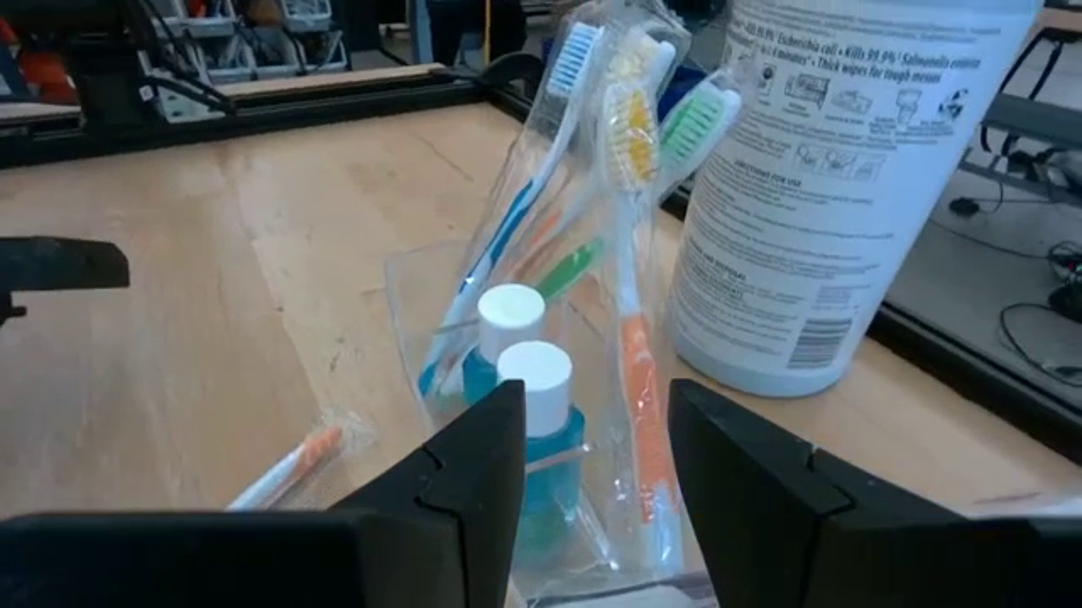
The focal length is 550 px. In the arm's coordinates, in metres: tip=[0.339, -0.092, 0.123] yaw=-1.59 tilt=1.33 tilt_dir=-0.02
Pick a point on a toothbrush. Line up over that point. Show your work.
Toothbrush: pixel (700, 119)
Where the gripper would land: below the picture
Error right in the picture ≈ 0.037 m
Error up in the picture ≈ 0.092 m
Picture right, in the arm's axes = (cos(yaw), sin(yaw)) = (cos(-1.59), sin(-1.59)) = (-0.019, -1.000)
Picture up, in the arm's axes = (-sin(yaw), cos(yaw)) = (1.000, -0.019)
Move = error right * picture right + error up * picture up = 0.037 * (-0.019, -1.000) + 0.092 * (1.000, -0.019) = (0.091, -0.039) m
Goal = tip + move = (0.339, -0.092) + (0.091, -0.039) = (0.430, -0.131) m
Length of the move = sqrt(0.091^2 + (-0.039)^2) = 0.099 m
Lined up to begin with (within 0.02 m)? 0.099 >= 0.02, so no
